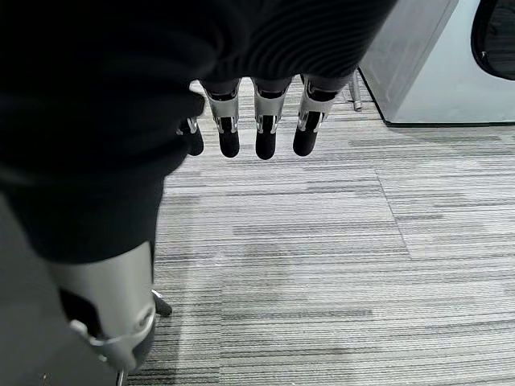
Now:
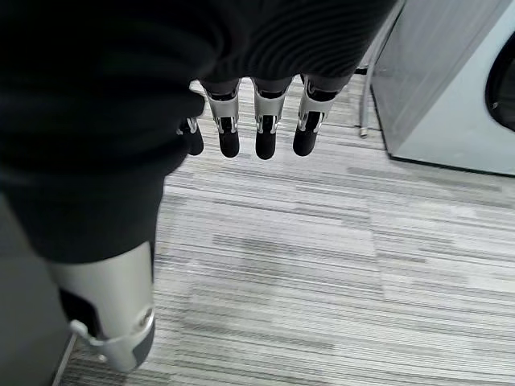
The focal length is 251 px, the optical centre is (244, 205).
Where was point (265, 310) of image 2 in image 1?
[299, 289]
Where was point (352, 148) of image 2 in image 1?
[349, 122]
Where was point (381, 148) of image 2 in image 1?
[378, 118]
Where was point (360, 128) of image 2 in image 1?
[353, 102]
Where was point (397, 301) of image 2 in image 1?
[424, 258]
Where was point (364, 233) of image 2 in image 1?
[378, 200]
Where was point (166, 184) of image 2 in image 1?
[177, 186]
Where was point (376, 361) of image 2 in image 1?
[415, 318]
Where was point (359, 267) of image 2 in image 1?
[380, 233]
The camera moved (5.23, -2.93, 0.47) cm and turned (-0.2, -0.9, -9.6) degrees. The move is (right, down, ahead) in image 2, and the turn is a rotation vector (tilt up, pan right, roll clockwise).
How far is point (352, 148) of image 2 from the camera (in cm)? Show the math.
Same point in image 1: (349, 122)
Lens distortion: small
Without the rotation = (349, 122) rotated by (0.2, 0.9, 9.6) degrees = (366, 140)
Parallax in x = 366 − 352 = 14 px
Pixels from centre = 366 − 244 = 122 px
Depth = (focal length × move right − pixels from centre × move ahead) / parallax = (251 × 5.23 − 122 × 0.47) / 14 = (1312.73 − 57.34) / 14 = 1255.39 / 14 = 89.7 cm
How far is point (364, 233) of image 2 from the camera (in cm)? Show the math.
Same point in image 1: (378, 200)
Lens distortion: small
Without the rotation = (378, 200) rotated by (0.2, 0.9, 9.6) degrees = (382, 222)
Parallax in x = 382 − 364 = 18 px
Pixels from centre = 382 − 244 = 138 px
Depth = (focal length × move right − pixels from centre × move ahead) / parallax = (251 × 5.23 − 138 × 0.47) / 18 = (1312.73 − 64.86) / 18 = 1247.87 / 18 = 69.3 cm
